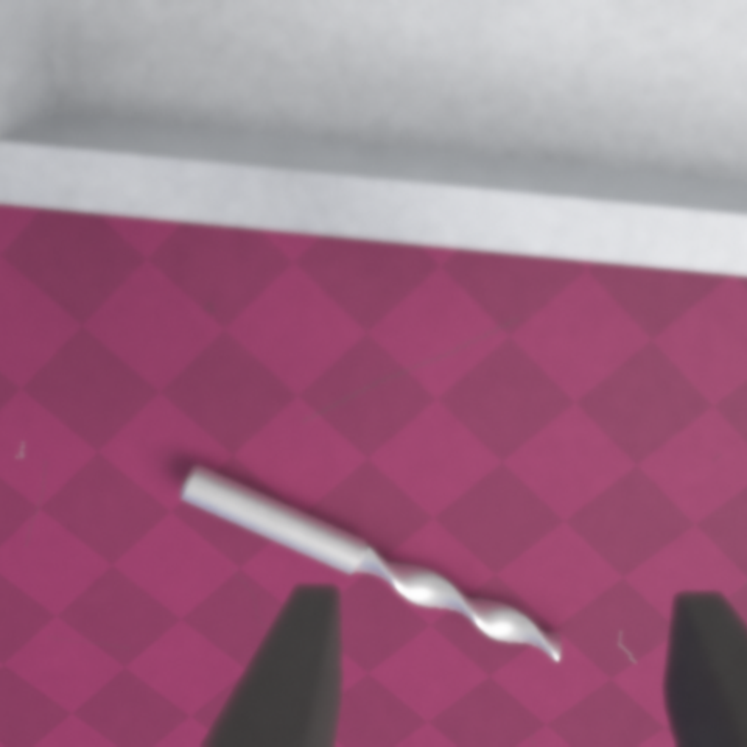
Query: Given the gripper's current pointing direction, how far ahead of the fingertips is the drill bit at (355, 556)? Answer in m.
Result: 0.046
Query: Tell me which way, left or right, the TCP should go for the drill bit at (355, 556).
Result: left
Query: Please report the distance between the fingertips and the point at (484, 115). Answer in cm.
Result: 6.2
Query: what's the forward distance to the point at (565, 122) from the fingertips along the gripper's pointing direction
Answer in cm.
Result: 4.7
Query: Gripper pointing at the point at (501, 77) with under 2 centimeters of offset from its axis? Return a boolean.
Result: false
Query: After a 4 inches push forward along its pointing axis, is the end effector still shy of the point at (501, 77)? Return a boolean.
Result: false
